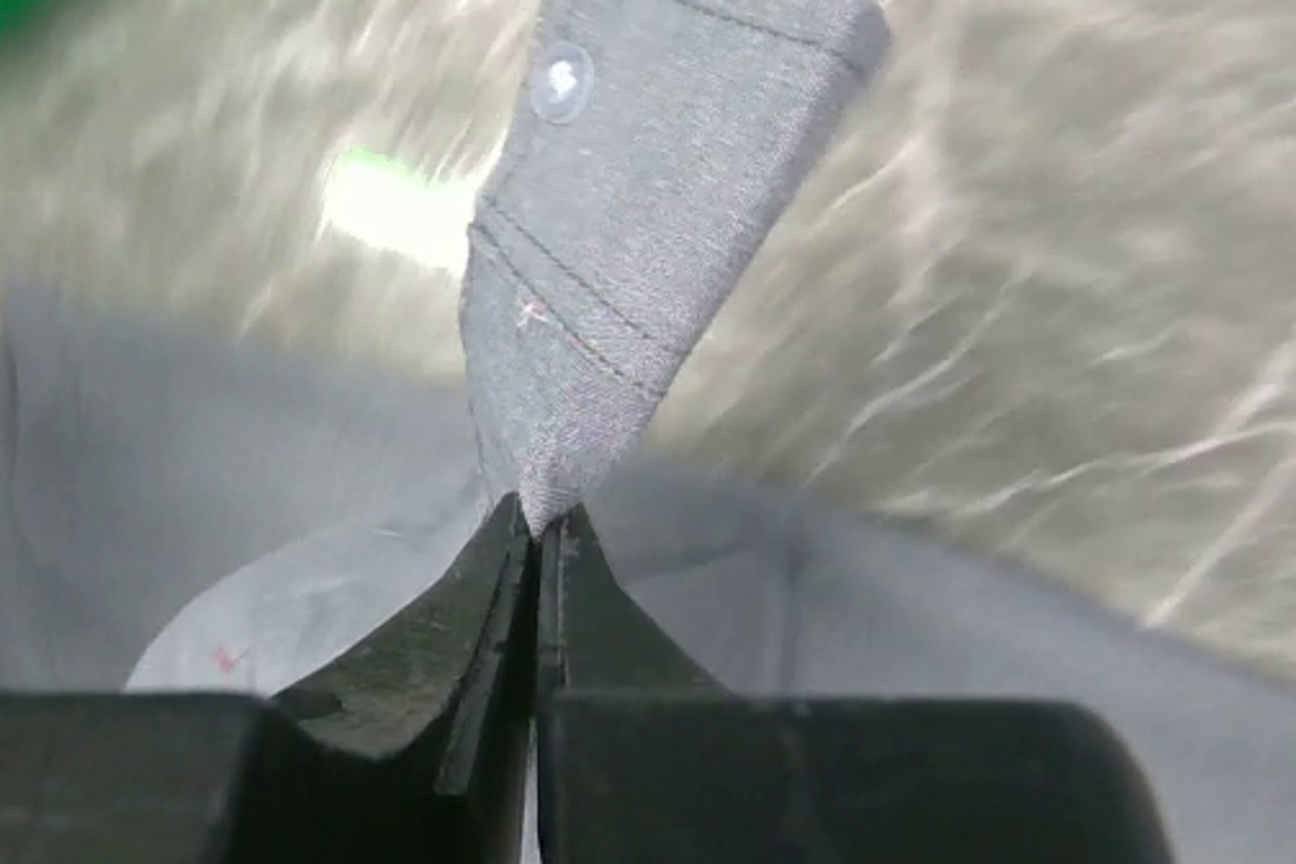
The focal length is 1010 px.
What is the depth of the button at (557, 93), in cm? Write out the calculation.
Actual size ~ 1.1 cm
Edges: (544, 120), (580, 48)
Apparent size = sqrt((580 - 544)**2 + (120 - 48)**2) = 80 px
Distance = focal length * actual size / apparent size = 1010 * 1.1 / 80 = 13.9 cm
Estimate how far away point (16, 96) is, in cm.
39.3
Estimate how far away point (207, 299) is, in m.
0.374
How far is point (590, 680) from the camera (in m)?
0.081
